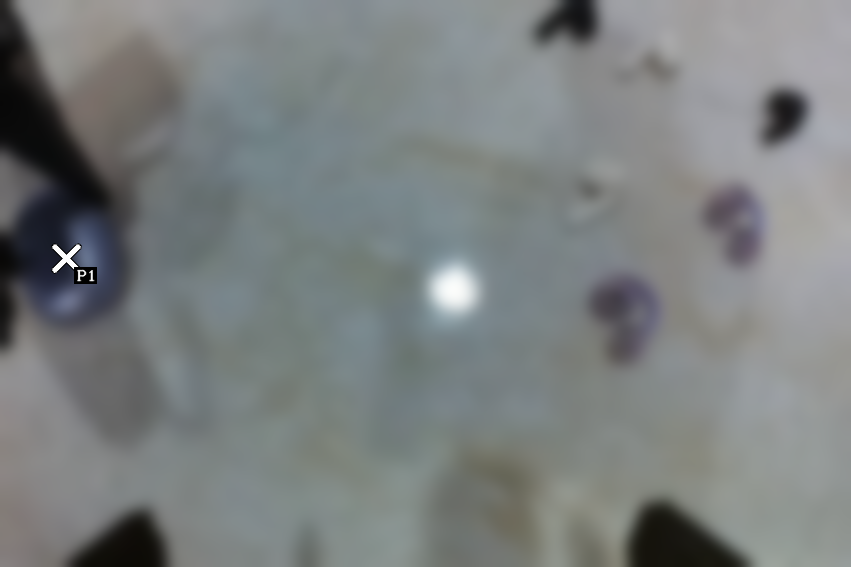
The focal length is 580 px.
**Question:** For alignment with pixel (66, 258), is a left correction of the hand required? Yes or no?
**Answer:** yes

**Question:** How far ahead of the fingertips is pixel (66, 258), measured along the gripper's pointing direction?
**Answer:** roughly 12.2 cm

